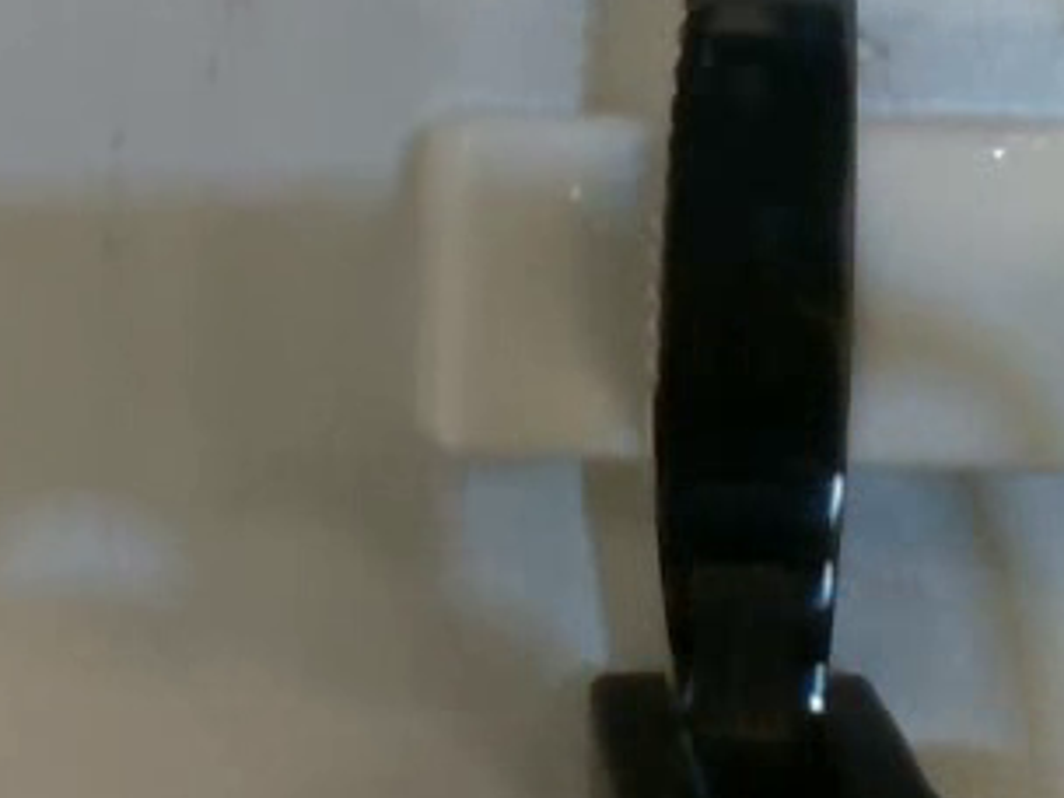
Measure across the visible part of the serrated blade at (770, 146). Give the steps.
Real size ≈ 1.4 cm
Opposite edges: (668, 143), (850, 149)
Size in pixels = √((850 - 668)² + (149 - 143)²) = 182 px
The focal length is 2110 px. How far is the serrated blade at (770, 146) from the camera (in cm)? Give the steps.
Depth = focal length · real size / size in pixels = 2110 · 1.4 / 182 = 16.2 cm
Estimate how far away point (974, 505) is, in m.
0.212
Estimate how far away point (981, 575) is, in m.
0.212
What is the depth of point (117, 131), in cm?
21.0
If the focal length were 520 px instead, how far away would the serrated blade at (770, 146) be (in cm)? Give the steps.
Depth = focal length · real size / size in pixels = 520 · 1.4 / 182 = 4.0 cm
